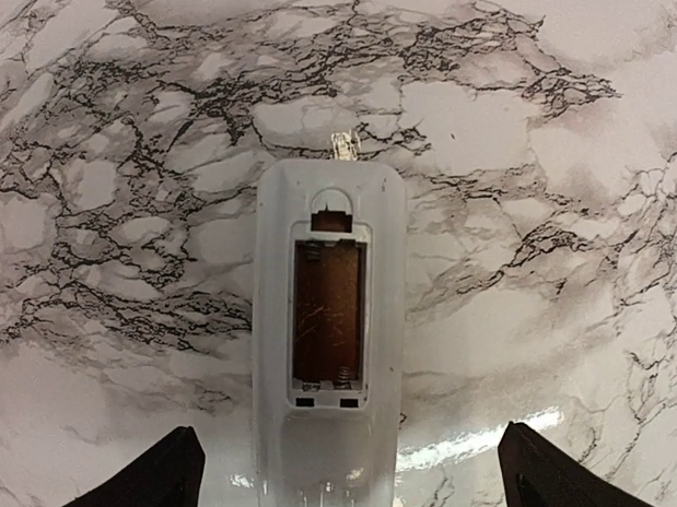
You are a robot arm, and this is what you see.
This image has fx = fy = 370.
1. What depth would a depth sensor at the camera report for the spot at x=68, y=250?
about 5.0 in
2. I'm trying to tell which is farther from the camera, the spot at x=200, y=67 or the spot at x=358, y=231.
the spot at x=200, y=67
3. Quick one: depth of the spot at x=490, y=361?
about 5.2 in
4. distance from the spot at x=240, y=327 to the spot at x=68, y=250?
about 3.2 in
